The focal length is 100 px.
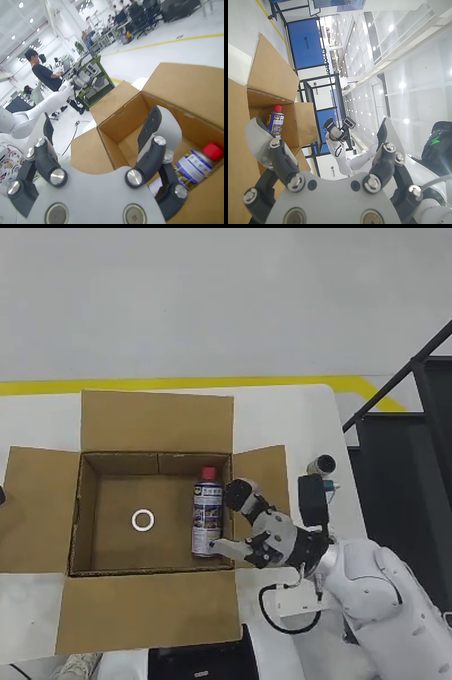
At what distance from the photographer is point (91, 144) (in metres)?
0.354

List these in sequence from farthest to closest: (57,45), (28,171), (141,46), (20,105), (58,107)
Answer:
(57,45), (20,105), (141,46), (58,107), (28,171)

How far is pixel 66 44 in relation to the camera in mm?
5126

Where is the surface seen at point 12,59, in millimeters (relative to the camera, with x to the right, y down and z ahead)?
(-5004, -2662, 4253)

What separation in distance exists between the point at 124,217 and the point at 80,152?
0.332 metres

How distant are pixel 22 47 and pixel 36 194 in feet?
23.228

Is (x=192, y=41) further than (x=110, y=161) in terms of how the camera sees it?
Yes

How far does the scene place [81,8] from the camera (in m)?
4.596

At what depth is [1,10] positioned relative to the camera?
2417mm

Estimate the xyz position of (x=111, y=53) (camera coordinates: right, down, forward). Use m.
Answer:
(-0.038, -2.393, 4.099)

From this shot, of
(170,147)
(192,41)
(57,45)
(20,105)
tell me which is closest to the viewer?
(170,147)

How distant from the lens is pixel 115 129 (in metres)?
0.454

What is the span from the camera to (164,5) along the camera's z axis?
2657 millimetres

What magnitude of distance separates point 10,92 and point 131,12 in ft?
19.931

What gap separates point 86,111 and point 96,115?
1.708 metres

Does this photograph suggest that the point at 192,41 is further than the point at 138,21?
No

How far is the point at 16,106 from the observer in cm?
335.4

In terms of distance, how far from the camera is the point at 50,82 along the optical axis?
1.548 m

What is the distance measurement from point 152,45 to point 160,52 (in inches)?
23.47

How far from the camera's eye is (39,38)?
4.590 meters

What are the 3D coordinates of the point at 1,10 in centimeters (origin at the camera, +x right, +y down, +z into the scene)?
(-363.0, -341.0, 241.0)

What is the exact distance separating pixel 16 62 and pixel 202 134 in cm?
701.5

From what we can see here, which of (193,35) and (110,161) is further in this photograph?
(193,35)
